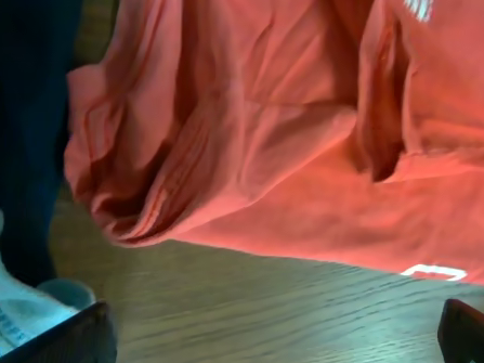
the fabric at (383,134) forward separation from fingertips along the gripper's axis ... 12.0 cm
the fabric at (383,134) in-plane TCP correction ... 5.8 cm right / 1.7 cm up
